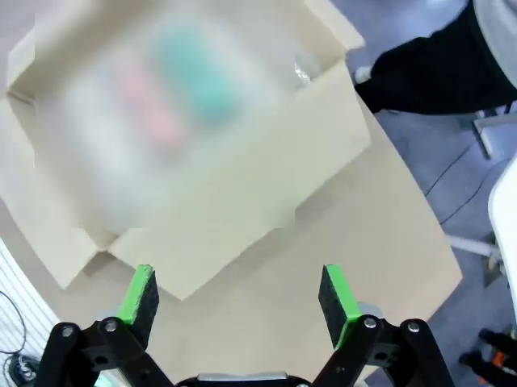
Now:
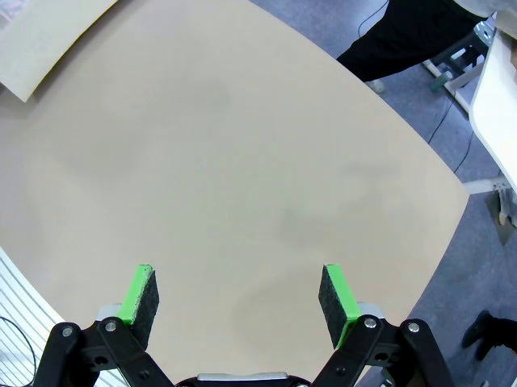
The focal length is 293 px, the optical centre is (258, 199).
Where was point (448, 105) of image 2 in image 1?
[471, 142]
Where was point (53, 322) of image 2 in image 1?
[47, 304]
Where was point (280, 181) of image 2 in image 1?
[290, 245]
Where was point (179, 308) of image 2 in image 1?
[172, 337]
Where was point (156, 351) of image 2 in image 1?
hidden
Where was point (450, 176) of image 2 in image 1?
[451, 259]
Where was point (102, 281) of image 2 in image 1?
[103, 301]
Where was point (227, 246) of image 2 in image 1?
[226, 295]
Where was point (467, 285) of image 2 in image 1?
[440, 317]
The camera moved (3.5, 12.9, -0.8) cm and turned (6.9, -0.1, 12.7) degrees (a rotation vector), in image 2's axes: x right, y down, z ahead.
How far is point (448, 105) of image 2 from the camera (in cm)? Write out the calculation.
Same point in image 1: (471, 142)
Lens distortion: too large to triangulate
Depth: about 151.4 cm
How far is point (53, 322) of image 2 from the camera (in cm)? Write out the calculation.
Same point in image 1: (47, 304)
Lens distortion: too large to triangulate
Depth: about 46.8 cm
